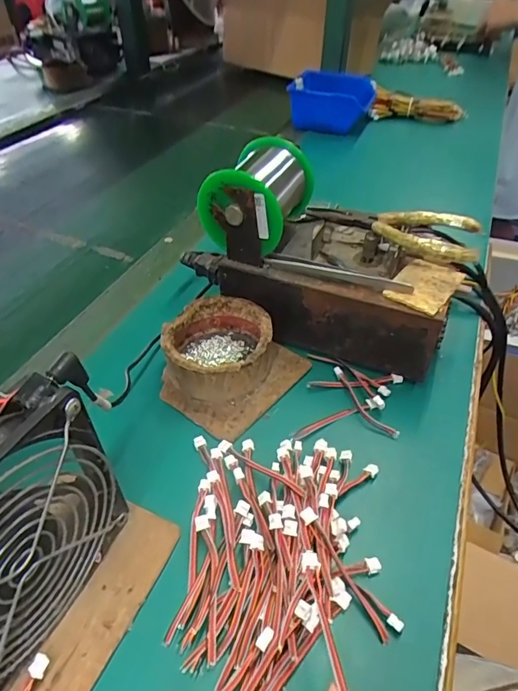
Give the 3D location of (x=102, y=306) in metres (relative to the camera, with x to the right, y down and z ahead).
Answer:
(-0.150, -0.038, 0.437)

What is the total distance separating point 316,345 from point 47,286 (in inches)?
11.10

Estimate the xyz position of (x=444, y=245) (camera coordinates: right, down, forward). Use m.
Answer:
(0.129, -0.069, 0.314)

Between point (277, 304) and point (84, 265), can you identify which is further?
point (84, 265)

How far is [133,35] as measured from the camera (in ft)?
3.145

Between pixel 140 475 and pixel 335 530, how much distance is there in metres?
0.144

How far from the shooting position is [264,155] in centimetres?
37.9

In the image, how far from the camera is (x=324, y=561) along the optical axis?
0.816ft

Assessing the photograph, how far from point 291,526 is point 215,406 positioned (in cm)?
11.6

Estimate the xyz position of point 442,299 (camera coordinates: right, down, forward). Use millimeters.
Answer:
(130, -32, 321)

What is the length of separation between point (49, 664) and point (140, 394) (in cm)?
17.7

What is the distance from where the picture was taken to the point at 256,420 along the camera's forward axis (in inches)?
13.19

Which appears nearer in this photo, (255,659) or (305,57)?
(255,659)

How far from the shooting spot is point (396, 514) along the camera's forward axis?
11.78 inches

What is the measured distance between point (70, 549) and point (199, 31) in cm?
129.6

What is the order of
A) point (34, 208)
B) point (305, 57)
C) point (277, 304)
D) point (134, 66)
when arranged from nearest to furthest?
point (277, 304), point (34, 208), point (305, 57), point (134, 66)

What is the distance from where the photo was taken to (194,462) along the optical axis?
32.6 cm

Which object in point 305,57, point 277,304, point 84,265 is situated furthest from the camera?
point 305,57

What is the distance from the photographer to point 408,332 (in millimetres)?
330

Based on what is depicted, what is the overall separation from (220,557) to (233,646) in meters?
0.044

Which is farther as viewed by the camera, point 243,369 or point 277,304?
point 277,304

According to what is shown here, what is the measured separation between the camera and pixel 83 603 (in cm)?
24.6

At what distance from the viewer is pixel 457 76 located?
4.098ft
